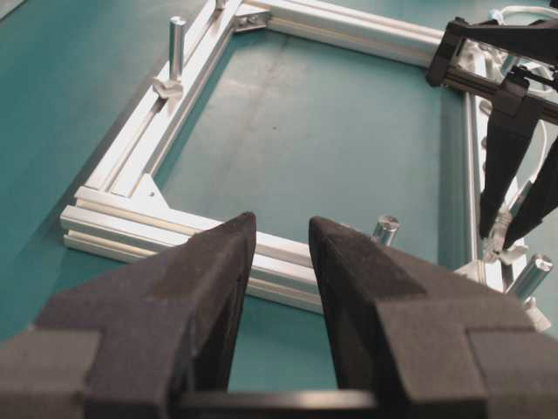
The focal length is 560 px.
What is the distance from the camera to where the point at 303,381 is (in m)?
0.323

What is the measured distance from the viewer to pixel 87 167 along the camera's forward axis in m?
0.416

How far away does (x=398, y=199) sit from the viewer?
1.441 feet

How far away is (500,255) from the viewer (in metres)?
0.369

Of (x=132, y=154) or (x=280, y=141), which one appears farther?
(x=280, y=141)

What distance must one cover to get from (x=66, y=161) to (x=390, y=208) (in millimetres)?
249

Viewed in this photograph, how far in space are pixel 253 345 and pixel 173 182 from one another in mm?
145

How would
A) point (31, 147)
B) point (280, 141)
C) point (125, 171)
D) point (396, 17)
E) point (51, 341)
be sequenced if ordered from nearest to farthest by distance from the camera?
point (51, 341), point (125, 171), point (31, 147), point (280, 141), point (396, 17)

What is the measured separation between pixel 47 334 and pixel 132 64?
478 mm

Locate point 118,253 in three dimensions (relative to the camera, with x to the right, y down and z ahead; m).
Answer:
(-0.098, 0.031, 0.358)

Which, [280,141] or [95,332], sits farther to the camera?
[280,141]

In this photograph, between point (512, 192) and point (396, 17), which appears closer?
point (512, 192)

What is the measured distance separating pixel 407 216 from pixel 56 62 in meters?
0.337

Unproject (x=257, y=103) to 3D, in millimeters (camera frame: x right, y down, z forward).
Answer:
(-11, -92, 499)

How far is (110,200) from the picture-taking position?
14.22 inches

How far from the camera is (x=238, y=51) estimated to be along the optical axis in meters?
0.553

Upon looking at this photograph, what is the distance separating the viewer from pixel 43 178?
1.319ft

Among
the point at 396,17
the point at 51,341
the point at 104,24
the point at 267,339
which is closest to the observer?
the point at 51,341

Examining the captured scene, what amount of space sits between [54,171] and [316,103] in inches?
9.31

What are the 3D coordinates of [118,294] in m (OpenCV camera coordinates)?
(-0.022, 0.013, 0.082)

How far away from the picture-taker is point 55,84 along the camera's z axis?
477mm

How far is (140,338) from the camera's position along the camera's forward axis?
0.070m

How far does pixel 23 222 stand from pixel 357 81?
1.095 feet
